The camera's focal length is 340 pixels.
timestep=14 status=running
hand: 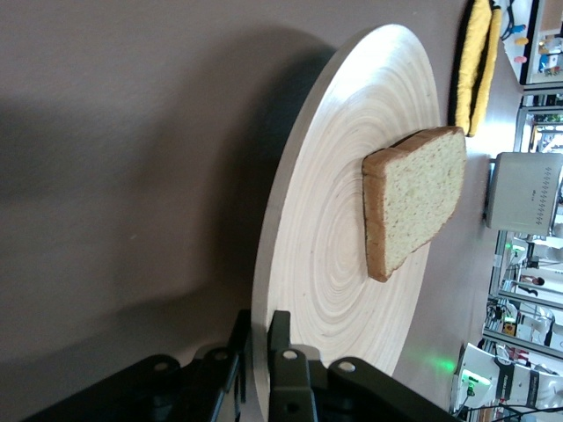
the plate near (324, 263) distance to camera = 0.235m
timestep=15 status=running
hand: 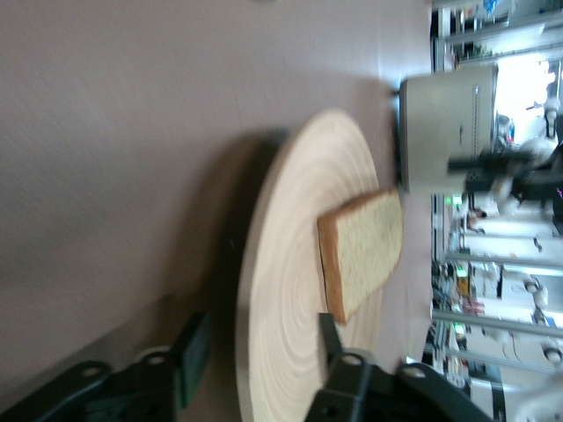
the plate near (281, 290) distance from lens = 0.258m
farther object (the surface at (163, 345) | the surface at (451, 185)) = The surface at (451, 185)
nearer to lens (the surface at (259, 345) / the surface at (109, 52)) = The surface at (109, 52)
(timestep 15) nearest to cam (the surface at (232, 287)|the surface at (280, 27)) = The surface at (232, 287)
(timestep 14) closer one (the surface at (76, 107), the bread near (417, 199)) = The surface at (76, 107)
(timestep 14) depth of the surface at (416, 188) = 0.290m
